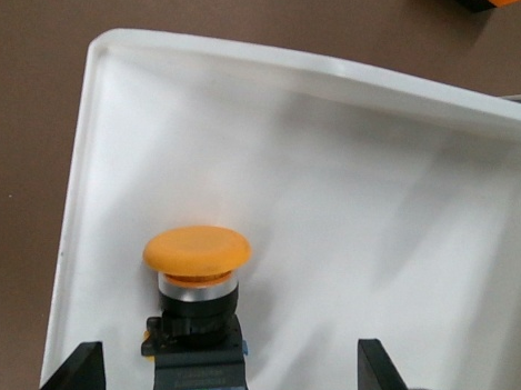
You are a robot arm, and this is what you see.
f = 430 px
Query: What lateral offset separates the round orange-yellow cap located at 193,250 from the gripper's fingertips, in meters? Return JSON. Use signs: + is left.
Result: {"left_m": 0.01}
